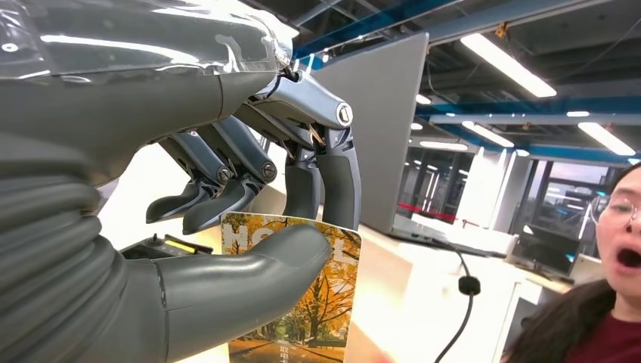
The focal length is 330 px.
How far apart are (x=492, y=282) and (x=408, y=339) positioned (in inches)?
5.51

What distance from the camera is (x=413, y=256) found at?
38.0cm

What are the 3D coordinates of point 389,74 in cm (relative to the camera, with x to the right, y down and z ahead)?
(9.0, -14.6, 43.1)

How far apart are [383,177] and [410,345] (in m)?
0.206

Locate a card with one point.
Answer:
(303, 302)

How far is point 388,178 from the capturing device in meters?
0.413

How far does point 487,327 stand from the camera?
43.9 cm

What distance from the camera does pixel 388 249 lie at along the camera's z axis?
16.00 inches

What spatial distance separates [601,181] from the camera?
11.940 ft

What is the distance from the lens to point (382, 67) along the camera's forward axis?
44.6 cm

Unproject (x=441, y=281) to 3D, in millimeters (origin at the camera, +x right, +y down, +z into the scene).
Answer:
(141, 115, 384)

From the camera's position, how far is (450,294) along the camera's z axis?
1.294 feet

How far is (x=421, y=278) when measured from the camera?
0.373 metres
